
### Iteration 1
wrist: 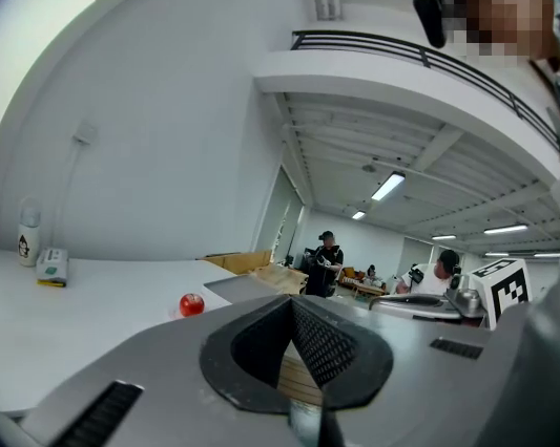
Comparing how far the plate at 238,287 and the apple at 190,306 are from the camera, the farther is the plate.
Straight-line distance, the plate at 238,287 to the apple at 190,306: 37 cm.
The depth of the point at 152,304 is 41 cm.

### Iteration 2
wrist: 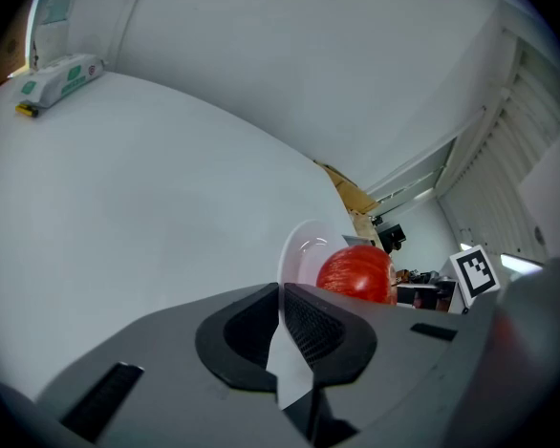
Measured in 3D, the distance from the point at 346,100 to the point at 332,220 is 52 cm.
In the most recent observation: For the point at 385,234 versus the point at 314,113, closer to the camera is the point at 314,113.
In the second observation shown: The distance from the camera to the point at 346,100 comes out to 45 cm.
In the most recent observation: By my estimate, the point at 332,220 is 40 cm from the camera.
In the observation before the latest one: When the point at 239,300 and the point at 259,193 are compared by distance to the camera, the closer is the point at 239,300.
